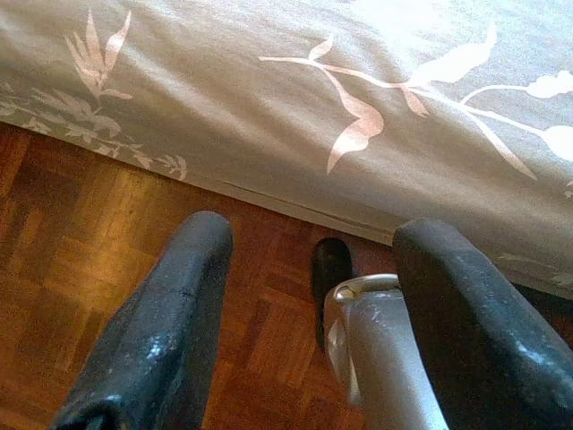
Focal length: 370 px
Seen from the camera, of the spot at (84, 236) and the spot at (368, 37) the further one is the spot at (84, 236).
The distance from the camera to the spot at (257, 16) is 23 cm.
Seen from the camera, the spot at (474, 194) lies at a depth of 24 cm.
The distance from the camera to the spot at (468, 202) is 25 cm.
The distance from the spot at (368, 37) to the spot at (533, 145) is 12 cm.
